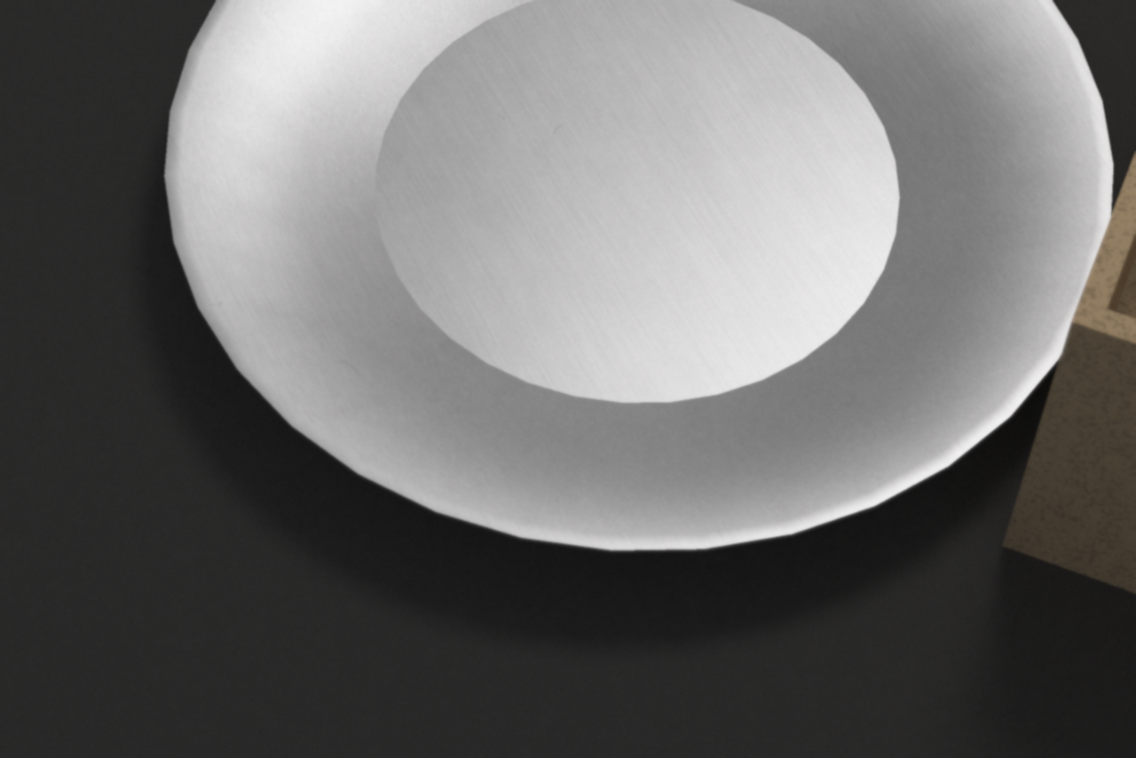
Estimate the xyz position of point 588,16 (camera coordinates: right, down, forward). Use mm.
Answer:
(4, -78, 547)

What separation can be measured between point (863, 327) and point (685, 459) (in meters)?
0.050

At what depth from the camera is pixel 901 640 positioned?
1.540 ft

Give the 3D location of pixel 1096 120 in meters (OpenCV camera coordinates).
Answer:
(0.107, -0.052, 0.513)

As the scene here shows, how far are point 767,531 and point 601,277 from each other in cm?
7.4

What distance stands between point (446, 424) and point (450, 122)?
0.262 ft

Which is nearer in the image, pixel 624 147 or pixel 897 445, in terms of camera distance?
pixel 897 445

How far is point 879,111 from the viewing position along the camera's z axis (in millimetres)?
532

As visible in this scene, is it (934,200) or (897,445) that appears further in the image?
(934,200)

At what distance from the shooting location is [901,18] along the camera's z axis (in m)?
0.539

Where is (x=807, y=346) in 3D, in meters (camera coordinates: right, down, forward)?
(0.047, -0.006, 0.500)

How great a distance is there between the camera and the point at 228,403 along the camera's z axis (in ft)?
1.630

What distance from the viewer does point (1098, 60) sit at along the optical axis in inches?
21.50

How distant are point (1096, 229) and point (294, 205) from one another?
0.522 ft

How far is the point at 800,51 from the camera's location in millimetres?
542

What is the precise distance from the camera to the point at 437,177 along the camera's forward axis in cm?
52.2

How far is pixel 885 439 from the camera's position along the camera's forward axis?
0.475m

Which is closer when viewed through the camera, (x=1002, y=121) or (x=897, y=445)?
(x=897, y=445)

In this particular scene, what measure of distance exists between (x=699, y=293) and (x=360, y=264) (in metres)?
0.068

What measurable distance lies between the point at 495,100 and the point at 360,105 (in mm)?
28

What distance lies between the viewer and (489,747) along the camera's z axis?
457 millimetres
